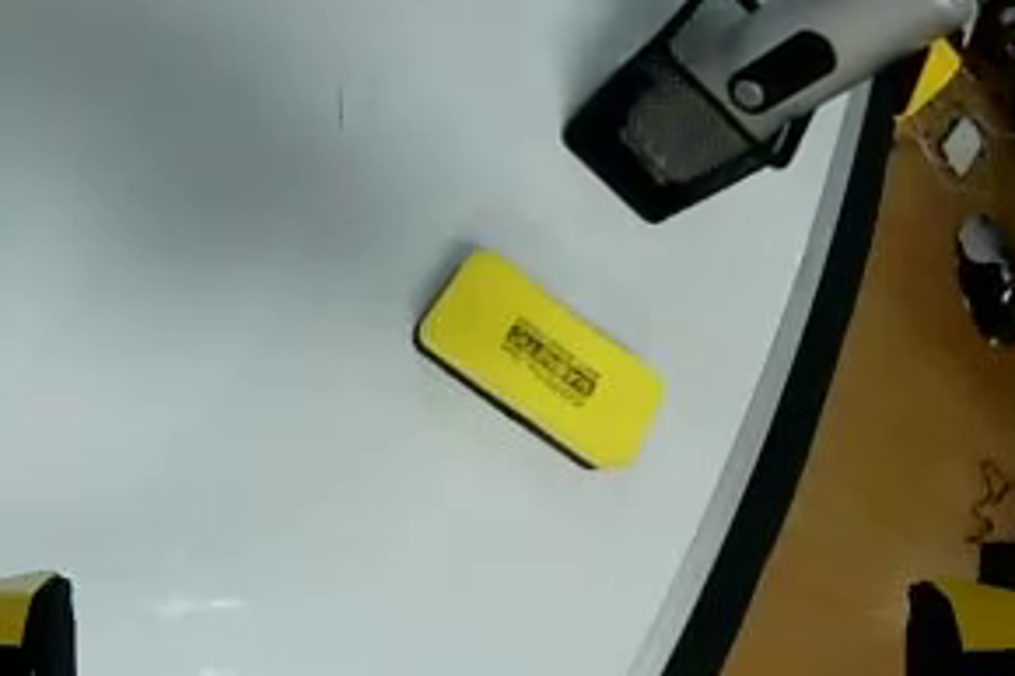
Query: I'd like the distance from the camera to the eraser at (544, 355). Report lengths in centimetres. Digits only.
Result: 31.3
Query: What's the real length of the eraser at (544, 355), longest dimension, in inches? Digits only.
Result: 4.4
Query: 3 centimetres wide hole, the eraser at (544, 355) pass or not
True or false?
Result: false
